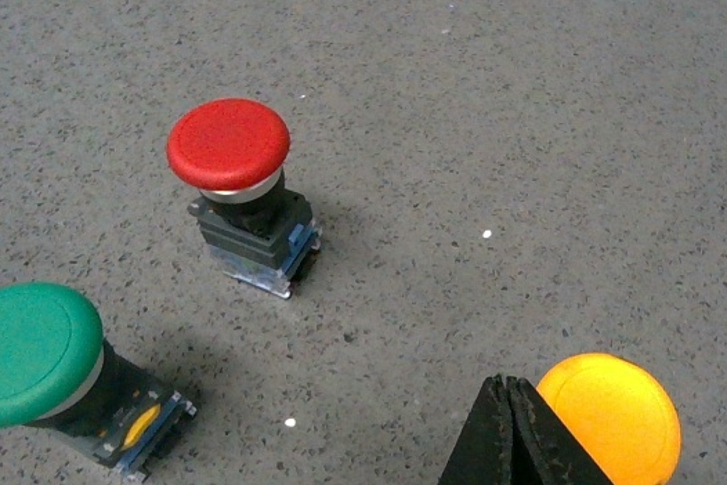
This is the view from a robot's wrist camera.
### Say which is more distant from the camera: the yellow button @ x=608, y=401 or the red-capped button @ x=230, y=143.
the red-capped button

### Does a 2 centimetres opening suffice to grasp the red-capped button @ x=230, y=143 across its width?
no

